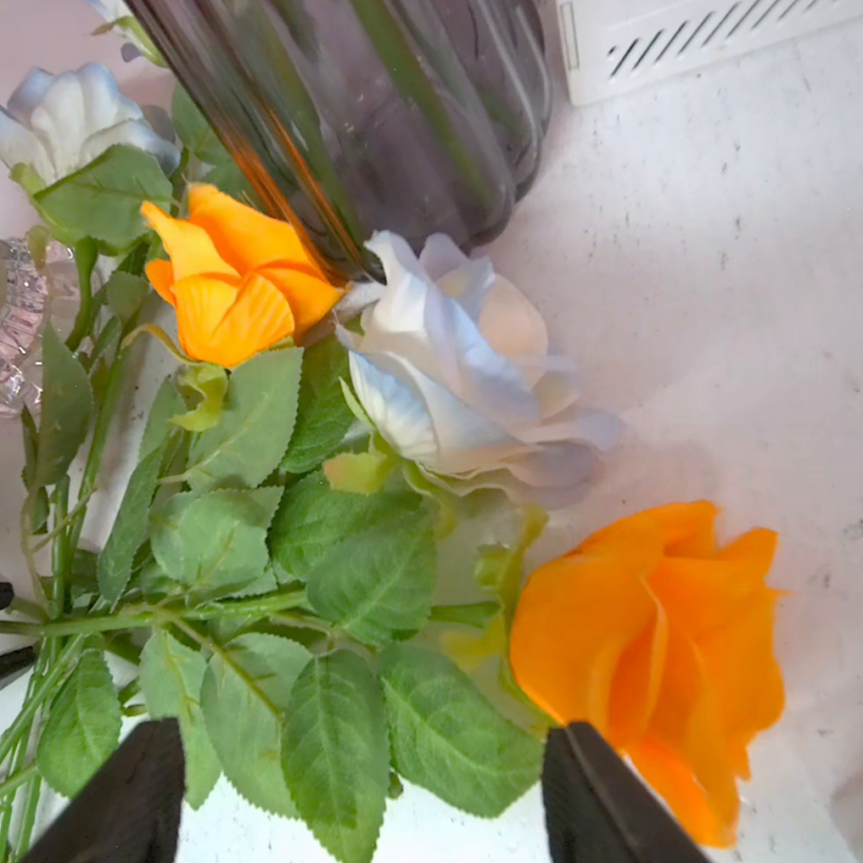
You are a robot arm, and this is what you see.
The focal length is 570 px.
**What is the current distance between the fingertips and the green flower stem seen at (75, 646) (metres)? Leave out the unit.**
0.172

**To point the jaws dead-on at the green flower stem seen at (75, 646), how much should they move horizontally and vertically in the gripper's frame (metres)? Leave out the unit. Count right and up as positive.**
(-0.117, -0.080)

